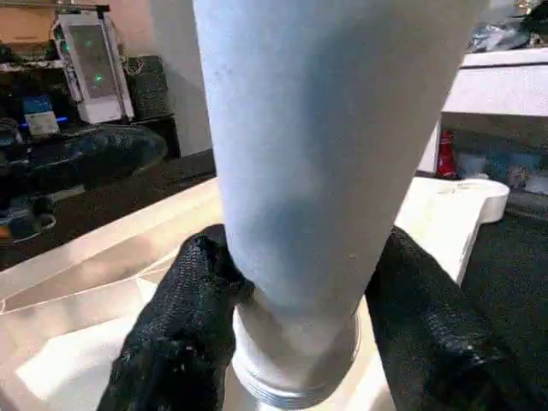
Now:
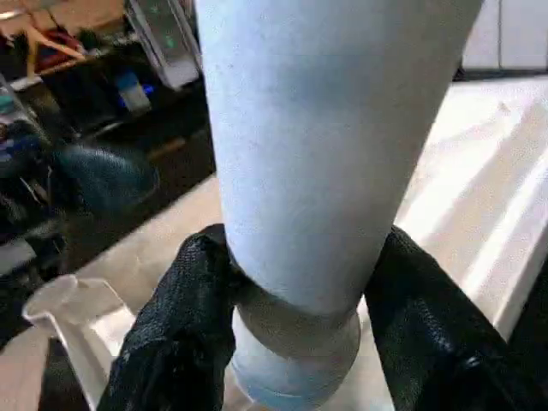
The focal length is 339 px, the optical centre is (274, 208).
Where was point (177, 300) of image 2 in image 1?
on the gripper
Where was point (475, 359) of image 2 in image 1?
on the gripper
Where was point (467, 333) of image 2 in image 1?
on the gripper
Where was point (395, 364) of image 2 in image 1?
on the gripper
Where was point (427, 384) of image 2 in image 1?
on the gripper
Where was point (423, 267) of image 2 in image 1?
on the gripper
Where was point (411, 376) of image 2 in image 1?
on the gripper
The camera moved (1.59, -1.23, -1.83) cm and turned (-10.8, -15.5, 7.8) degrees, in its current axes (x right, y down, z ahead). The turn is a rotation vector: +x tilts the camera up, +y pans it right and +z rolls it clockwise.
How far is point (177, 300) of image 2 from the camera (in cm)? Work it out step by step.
Same point in image 1: it moves with the camera, so can't triangulate
Estimated depth ≈ 6.9 cm
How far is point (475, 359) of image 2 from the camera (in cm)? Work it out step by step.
Same point in image 1: it moves with the camera, so can't triangulate
Estimated depth ≈ 6.0 cm
